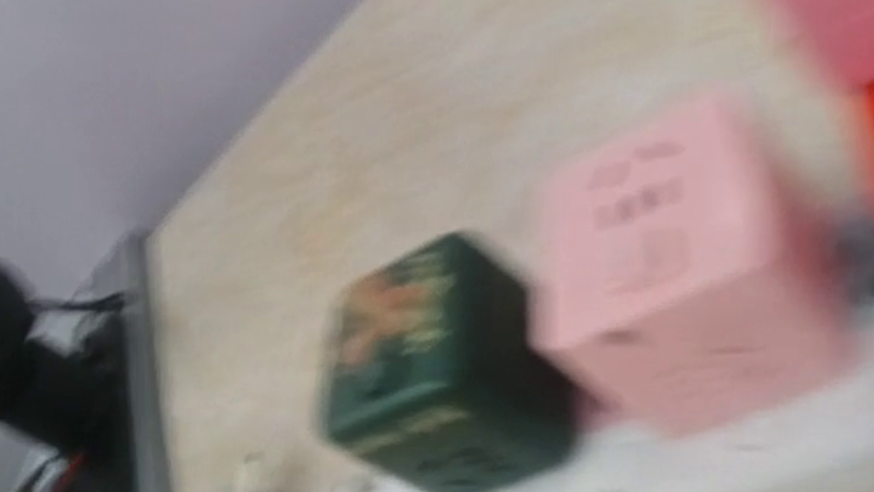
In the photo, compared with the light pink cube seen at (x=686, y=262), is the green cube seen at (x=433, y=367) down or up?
Down.
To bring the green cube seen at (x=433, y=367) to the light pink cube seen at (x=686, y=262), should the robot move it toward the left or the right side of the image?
Right.
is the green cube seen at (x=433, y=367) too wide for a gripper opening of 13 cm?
No.
